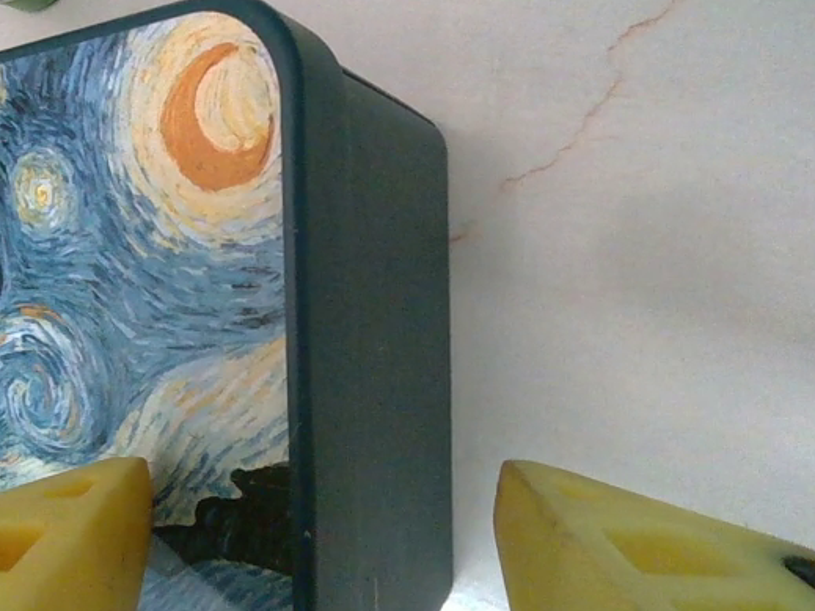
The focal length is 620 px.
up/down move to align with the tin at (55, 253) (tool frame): 0.029 m up
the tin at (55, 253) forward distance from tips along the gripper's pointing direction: 0.023 m
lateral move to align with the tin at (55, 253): 0.045 m left
